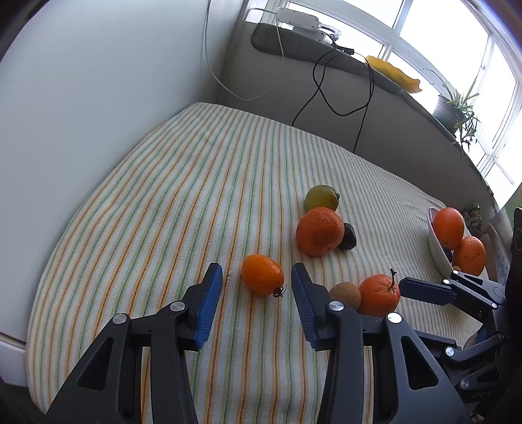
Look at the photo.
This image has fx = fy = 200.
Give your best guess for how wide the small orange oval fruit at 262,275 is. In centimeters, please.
approx. 2.7cm
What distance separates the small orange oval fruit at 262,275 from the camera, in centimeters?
approx. 11.8cm
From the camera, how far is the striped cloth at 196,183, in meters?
approx. 0.176m
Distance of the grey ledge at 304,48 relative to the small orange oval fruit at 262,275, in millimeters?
approx. 512mm
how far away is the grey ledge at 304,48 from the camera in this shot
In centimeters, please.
approx. 34.7cm
